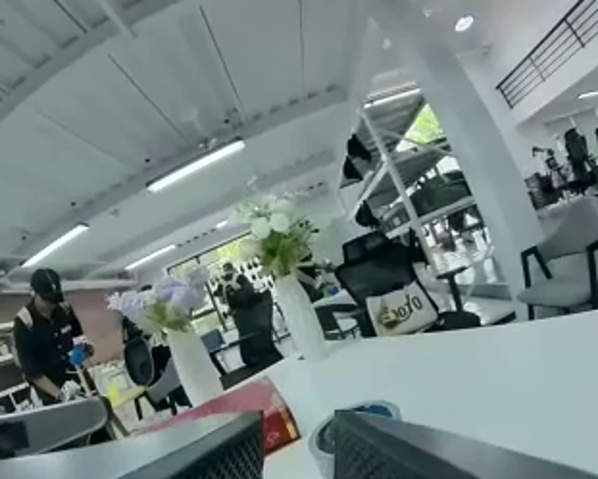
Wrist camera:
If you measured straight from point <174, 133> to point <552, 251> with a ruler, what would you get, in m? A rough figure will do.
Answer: Roughly 3.4 meters in a straight line.
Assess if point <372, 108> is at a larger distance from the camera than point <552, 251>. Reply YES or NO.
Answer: YES
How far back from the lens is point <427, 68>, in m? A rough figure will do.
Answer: It's about 1.7 meters away.
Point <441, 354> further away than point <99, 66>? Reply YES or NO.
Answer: NO
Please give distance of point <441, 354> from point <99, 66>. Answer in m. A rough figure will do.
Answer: Around 2.6 meters, point to point.
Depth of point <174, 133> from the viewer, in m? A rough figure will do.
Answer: Estimated at 2.9 meters.
